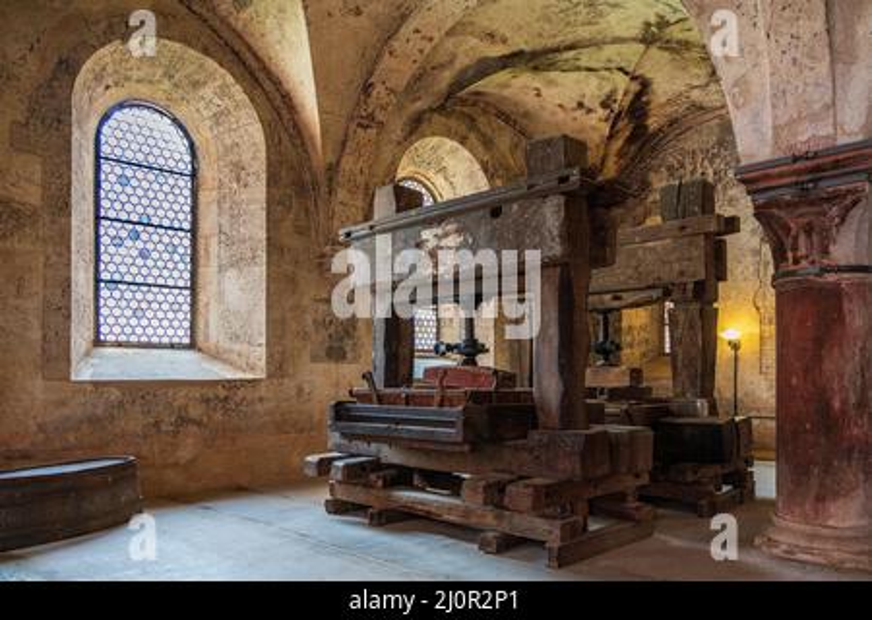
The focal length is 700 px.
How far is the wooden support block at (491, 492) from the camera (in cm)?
475.4
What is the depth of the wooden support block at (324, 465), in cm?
603.1
